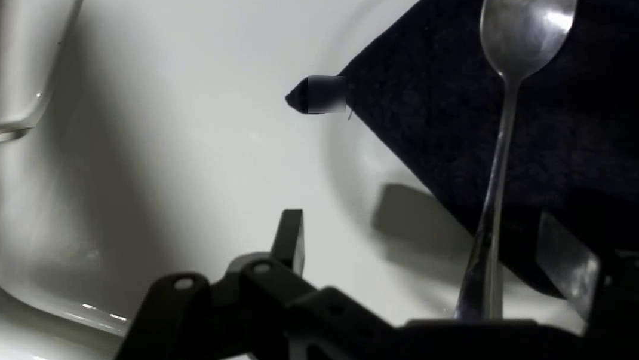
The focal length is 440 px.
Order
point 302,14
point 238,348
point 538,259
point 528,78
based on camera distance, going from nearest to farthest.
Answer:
1. point 238,348
2. point 538,259
3. point 528,78
4. point 302,14

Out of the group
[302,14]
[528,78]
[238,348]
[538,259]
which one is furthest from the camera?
[302,14]

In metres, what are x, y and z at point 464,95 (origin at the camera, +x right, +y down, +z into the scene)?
(0.067, -0.039, 0.198)

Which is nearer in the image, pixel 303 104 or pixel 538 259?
pixel 538 259

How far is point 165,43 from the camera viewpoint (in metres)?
0.23

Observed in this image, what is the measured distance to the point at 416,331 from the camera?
0.09m

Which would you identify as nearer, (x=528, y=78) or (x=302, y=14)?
(x=528, y=78)

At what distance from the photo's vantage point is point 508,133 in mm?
194

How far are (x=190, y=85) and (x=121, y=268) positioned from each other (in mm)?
97

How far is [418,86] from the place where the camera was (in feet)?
0.66

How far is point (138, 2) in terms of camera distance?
0.23 metres

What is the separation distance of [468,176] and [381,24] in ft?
0.27

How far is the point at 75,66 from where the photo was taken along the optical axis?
233mm

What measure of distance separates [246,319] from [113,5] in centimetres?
19.1

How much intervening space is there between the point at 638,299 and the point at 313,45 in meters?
0.17

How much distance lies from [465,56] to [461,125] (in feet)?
0.11

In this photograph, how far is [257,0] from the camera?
0.716ft

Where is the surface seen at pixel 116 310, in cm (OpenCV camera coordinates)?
(-10.1, 6.5, 22.5)

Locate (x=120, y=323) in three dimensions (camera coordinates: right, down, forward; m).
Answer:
(-0.098, 0.071, 0.224)

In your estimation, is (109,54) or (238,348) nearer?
(238,348)

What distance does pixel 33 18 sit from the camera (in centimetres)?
23.7

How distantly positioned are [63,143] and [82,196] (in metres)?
0.03

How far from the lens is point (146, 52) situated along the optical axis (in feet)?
0.74
